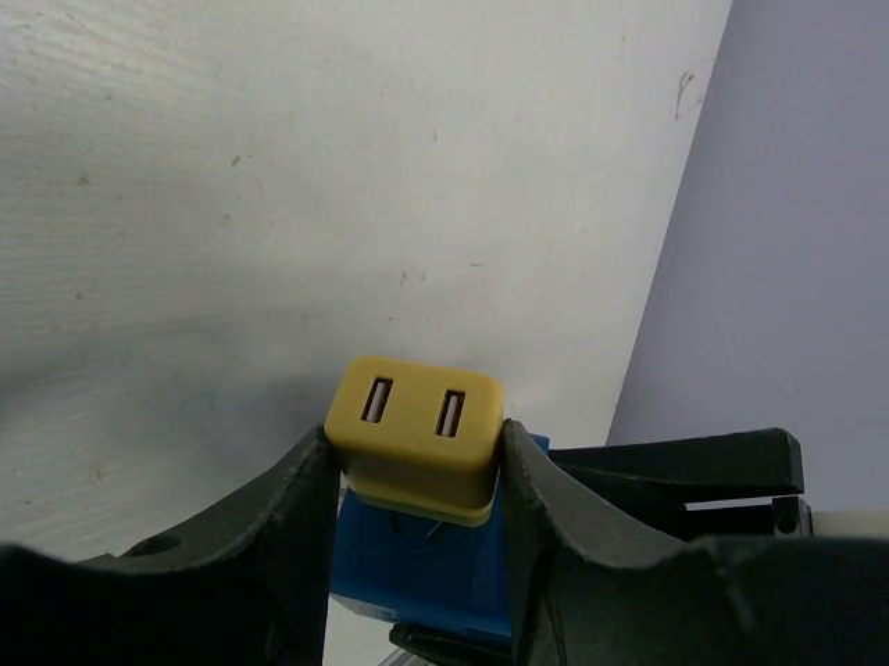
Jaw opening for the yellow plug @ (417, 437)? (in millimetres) approximately 40 mm
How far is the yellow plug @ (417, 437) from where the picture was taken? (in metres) approximately 0.124 m
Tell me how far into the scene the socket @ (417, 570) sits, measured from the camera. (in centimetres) approximately 15.3 cm
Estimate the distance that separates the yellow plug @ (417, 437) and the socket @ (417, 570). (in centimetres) approximately 5.2 cm
